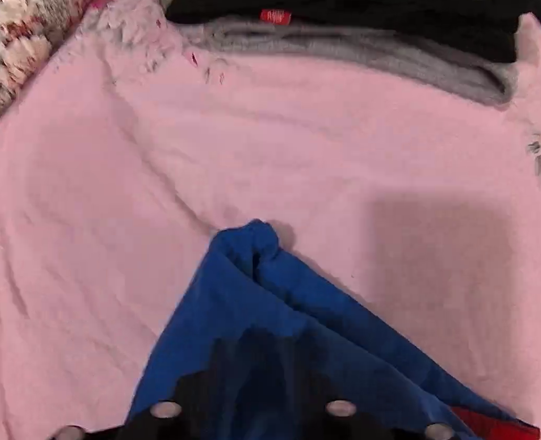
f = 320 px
<question>Please compare point (398, 287) and point (416, 125) and say which is nearer to the camera.</question>
<answer>point (398, 287)</answer>
<question>how far between point (107, 418) and point (398, 287)
In cm, please. Round it.</question>
<answer>about 19 cm</answer>
<question>Depth estimate for point (253, 269), please. In cm, please. Round it.</question>
<answer>about 17 cm</answer>
<question>Are the camera and point (348, 25) separated by more than 8 cm?</question>
<answer>yep</answer>
<question>Identify whichever of point (107, 418) and point (85, 272) lies farther from the camera.</question>
<answer>point (85, 272)</answer>
<question>what is distance of point (141, 306) to the camera
In cm, please. Round it.</question>
<answer>about 18 cm</answer>
<question>Point (416, 125) from point (141, 306), distance? In cm, please. Round it.</question>
<answer>about 21 cm</answer>
<question>For the log: distance between point (85, 272) and point (348, 25)? In cm, please. Round it.</question>
<answer>about 24 cm</answer>
